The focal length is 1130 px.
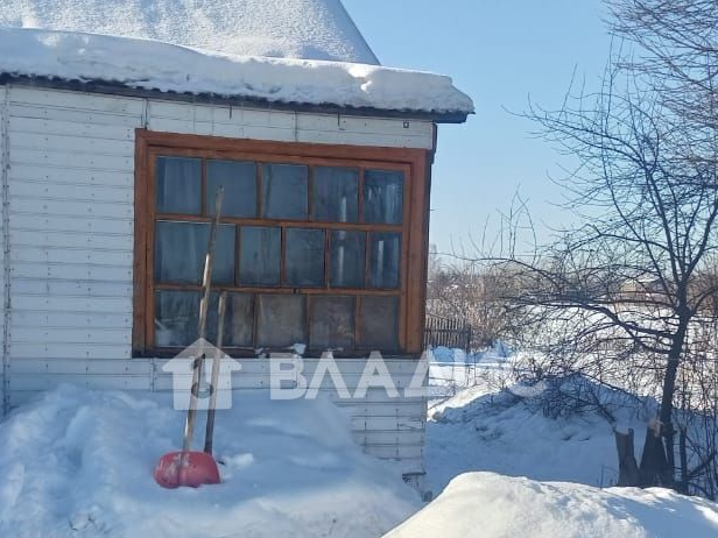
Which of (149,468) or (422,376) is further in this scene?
(422,376)

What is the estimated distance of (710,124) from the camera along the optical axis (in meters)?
9.32

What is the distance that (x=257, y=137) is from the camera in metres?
8.30

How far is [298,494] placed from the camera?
7087mm

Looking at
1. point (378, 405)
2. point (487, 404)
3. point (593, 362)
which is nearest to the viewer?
point (378, 405)

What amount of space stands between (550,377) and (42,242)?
497 cm

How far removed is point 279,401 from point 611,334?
3.61m

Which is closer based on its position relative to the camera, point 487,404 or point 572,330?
point 572,330

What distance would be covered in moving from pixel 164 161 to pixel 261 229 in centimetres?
86

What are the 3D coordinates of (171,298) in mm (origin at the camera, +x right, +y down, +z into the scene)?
(-1368, 220, 8242)

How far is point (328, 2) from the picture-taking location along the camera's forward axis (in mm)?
10032

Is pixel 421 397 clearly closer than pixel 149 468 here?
No

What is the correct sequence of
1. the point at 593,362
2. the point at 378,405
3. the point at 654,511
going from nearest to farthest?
the point at 654,511 → the point at 378,405 → the point at 593,362

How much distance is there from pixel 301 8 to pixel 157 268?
2863mm

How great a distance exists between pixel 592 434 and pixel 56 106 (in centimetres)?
809

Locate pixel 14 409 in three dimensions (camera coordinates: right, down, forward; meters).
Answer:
(-2.38, 0.97, 7.73)

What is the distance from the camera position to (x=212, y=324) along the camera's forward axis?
828cm

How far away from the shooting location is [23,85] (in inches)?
304

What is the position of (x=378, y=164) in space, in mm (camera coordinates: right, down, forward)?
(144, -781, 8611)

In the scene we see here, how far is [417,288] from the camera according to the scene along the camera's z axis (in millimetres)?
8786

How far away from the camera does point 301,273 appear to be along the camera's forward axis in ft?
28.0

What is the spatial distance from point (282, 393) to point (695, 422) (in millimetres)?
3864

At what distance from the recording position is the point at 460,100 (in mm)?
8433
